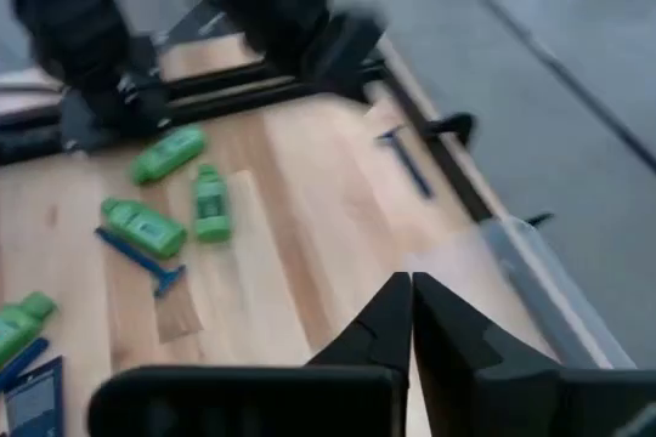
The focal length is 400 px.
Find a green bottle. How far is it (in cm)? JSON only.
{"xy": [136, 222], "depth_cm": 42.3}
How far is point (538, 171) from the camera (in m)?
1.739
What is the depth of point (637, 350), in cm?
130.0
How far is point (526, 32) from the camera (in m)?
2.388
